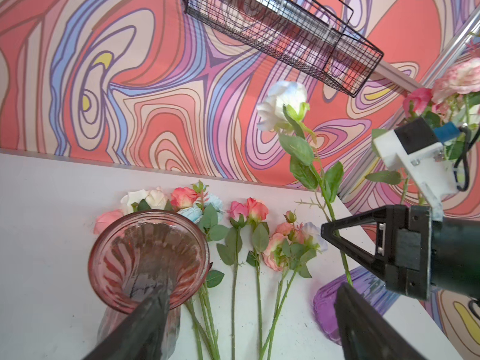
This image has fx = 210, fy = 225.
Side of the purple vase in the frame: right.
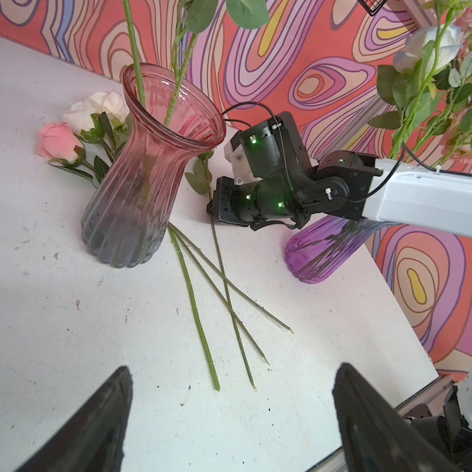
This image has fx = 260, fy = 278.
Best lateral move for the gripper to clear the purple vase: left.
